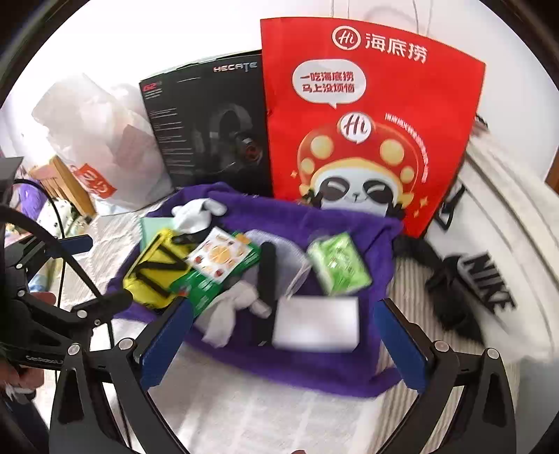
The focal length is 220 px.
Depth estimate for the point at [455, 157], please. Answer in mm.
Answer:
168 mm
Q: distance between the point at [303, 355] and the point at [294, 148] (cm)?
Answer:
23.4 cm
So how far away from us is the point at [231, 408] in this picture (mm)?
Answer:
168 mm
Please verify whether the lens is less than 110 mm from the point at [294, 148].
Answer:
No
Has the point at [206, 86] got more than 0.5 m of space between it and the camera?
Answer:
No
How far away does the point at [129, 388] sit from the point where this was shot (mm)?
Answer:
41 mm
